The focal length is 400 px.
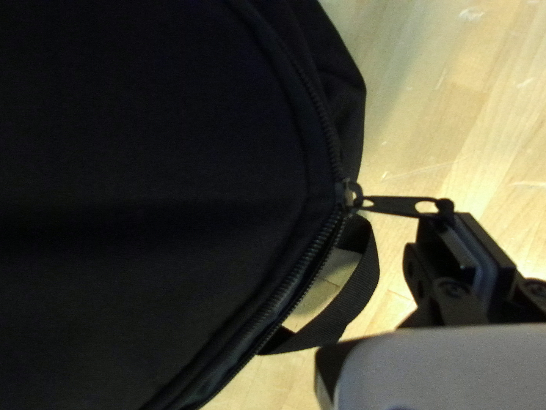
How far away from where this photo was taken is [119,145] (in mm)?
185

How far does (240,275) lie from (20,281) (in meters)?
0.10

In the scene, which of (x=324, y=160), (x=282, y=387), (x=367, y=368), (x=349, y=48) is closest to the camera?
(x=367, y=368)

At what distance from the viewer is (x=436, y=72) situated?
0.22 m

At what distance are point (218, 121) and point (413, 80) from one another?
114 mm

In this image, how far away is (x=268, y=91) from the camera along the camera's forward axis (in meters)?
0.19

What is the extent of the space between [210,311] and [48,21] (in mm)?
149

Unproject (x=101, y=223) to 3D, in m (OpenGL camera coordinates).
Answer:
(-0.079, -0.009, -0.186)

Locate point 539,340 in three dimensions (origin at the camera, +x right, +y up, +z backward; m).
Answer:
(0.052, -0.026, -0.075)

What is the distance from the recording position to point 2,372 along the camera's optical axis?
7.93 inches

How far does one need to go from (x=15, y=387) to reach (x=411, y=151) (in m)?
0.25

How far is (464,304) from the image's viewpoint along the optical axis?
0.11 m

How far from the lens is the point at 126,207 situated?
0.18 m

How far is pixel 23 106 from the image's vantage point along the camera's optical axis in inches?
7.22

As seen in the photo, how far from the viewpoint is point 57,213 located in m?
0.19

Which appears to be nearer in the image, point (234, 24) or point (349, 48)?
point (234, 24)

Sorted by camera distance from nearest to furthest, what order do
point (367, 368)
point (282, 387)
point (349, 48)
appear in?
point (367, 368), point (349, 48), point (282, 387)

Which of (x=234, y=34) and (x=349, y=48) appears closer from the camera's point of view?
(x=234, y=34)

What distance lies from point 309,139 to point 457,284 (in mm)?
95

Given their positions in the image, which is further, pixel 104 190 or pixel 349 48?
pixel 349 48

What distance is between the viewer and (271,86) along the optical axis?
188 mm

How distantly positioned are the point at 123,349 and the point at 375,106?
0.615 feet

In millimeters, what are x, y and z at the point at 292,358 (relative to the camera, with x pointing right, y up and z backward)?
(15, -112, -287)
